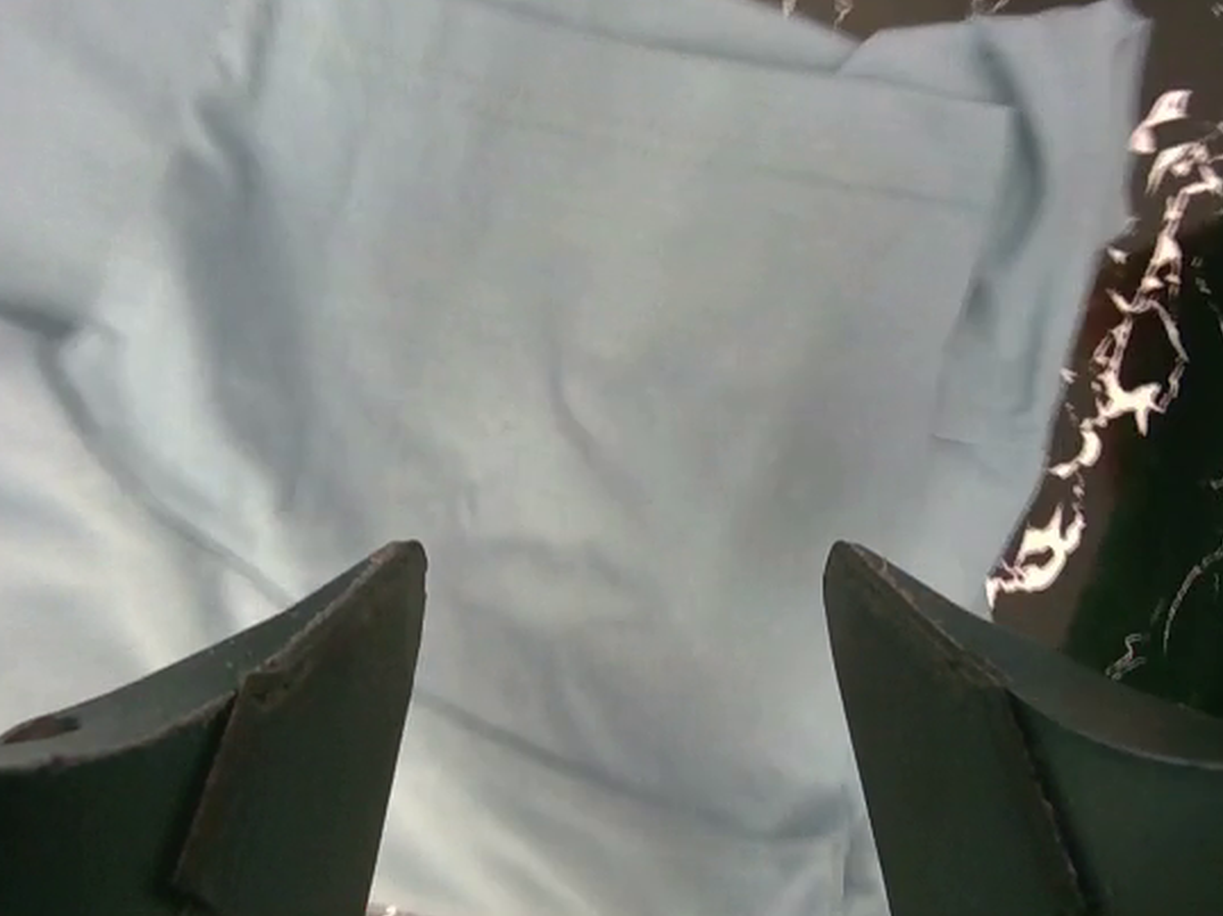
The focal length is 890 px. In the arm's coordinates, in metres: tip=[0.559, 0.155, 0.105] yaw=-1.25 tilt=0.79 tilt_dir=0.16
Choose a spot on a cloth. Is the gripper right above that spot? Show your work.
Cloth: pixel (585, 273)
Where the gripper would land: (574, 490)
Gap right in the image: about 0.003 m
Gap up in the image: about 0.056 m
Image right, in the arm's axes = (cos(yaw), sin(yaw)) = (cos(-1.25), sin(-1.25)) = (0.315, -0.949)
Image up, in the arm's axes = (-sin(yaw), cos(yaw)) = (0.949, 0.315)
Move = gap right * image right + gap up * image up = 0.003 * (0.315, -0.949) + 0.056 * (0.949, 0.315) = (0.054, 0.015) m
Target = tip + move = (0.559, 0.155) + (0.054, 0.015) = (0.613, 0.170) m
Length of the move = sqrt(0.054^2 + 0.015^2) = 0.056 m
Lined up (within 0.02 m)? 0.056 >= 0.02, so no
